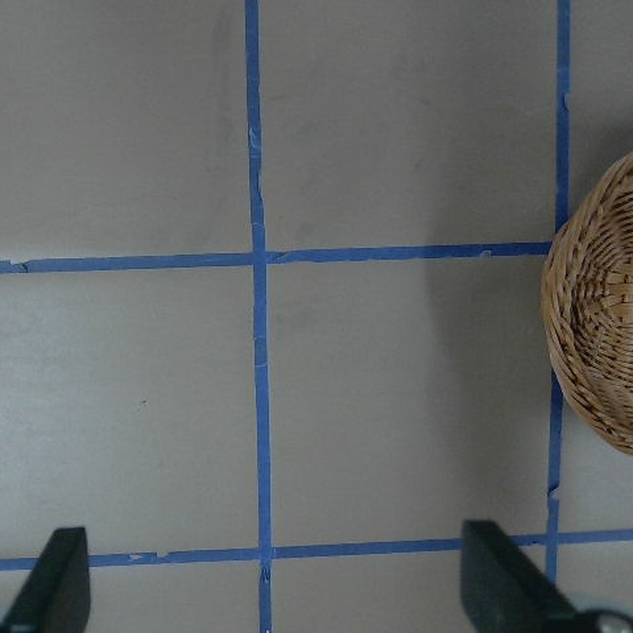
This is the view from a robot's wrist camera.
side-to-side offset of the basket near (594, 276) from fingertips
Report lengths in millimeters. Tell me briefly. From here, 266 millimeters to the right.
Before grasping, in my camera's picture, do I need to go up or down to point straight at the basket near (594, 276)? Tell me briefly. I'd say up.
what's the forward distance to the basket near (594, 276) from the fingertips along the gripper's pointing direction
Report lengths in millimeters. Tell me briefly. 311 millimeters.
